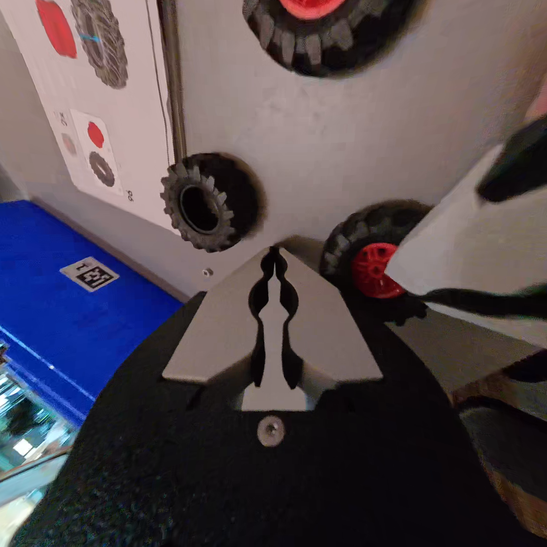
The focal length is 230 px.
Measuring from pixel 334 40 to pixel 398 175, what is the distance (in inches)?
2.38

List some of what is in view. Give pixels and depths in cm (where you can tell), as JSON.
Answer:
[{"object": "instruction booklet", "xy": [97, 97], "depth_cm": 15.4}, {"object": "grey tabletop", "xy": [340, 142], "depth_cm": 11.3}, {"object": "empty tyre", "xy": [204, 204]}]

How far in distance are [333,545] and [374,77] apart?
14.2 centimetres

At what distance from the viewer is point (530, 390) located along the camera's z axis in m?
0.35

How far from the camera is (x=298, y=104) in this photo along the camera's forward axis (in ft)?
0.36

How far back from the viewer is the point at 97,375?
0.564 feet

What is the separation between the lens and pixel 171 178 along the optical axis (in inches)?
5.44

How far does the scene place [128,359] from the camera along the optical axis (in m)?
0.07

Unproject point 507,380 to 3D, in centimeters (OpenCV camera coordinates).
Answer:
(23.2, 10.6, 22.8)

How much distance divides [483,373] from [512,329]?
0.391 feet

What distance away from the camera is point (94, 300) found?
0.21m

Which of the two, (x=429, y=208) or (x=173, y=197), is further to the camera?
(x=173, y=197)

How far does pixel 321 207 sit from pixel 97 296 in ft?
0.72

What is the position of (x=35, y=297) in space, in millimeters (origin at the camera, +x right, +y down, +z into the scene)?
(-202, 20, 195)

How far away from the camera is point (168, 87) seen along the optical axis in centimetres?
12.9

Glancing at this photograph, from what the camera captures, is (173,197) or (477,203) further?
(173,197)

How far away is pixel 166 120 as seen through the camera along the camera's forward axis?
14.1cm

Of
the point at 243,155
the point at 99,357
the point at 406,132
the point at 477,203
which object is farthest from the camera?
the point at 99,357
